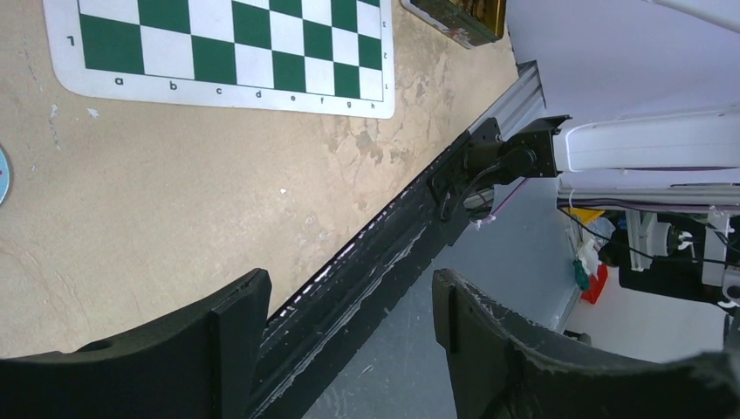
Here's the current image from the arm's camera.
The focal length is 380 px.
Seen from the camera, of point (x=452, y=317) and point (x=660, y=49) the further one is point (x=660, y=49).
Measured from the camera, the closer of point (x=414, y=233) and point (x=552, y=346) is point (x=552, y=346).
Point (x=607, y=337) appears at a camera distance of 100.3 inches.
Of the two, point (x=278, y=31) and point (x=359, y=302), the one nearest the camera is point (x=278, y=31).
From point (x=607, y=337) to point (x=414, y=233) it is 105.6 inches.
A string stretched from point (x=278, y=31) to point (x=660, y=49) would measure 22.9 inches.
